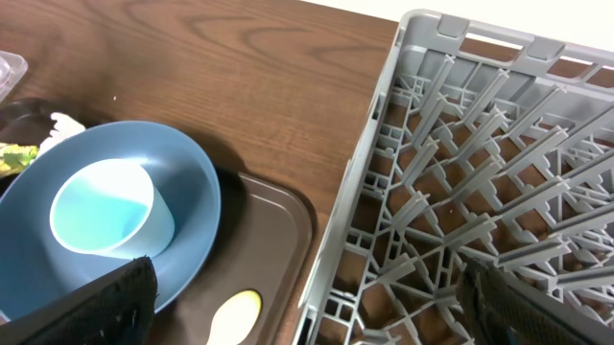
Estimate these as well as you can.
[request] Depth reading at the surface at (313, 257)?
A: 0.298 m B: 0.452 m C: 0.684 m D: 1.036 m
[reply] A
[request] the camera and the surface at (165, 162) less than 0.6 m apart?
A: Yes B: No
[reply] A
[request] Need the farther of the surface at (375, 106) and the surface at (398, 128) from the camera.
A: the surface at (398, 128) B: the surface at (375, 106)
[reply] A
